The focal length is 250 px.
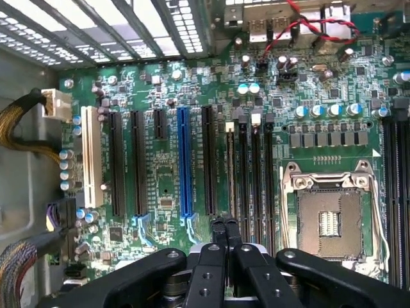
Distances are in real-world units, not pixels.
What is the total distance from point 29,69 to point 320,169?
0.836 ft

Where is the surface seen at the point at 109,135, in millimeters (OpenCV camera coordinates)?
(-81, -18, 216)

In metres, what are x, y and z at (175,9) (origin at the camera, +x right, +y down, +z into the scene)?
(-0.017, -0.083, 0.142)

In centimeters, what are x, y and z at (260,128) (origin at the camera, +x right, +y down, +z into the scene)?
(4.6, -2.3, 20.8)

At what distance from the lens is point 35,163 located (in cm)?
20.8

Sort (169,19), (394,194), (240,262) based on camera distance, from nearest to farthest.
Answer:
(240,262)
(169,19)
(394,194)

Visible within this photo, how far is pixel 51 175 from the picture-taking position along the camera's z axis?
225 mm

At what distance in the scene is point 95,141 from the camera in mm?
218

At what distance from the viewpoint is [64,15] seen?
0.480 ft

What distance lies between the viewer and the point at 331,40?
0.580 feet

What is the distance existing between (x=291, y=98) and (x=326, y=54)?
4.5 centimetres

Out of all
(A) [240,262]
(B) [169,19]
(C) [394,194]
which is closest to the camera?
(A) [240,262]

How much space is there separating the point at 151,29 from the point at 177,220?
0.495 feet

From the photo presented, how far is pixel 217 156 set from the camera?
215 mm

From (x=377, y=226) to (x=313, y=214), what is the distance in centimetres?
5.1

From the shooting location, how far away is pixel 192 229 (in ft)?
0.67

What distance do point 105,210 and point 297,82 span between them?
201 millimetres

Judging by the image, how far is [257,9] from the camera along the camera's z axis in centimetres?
17.9

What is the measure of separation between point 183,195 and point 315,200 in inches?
4.26

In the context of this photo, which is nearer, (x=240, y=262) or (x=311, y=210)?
(x=240, y=262)

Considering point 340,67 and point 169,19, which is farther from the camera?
point 340,67

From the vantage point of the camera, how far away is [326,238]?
204 millimetres

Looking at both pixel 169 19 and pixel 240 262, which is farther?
pixel 169 19
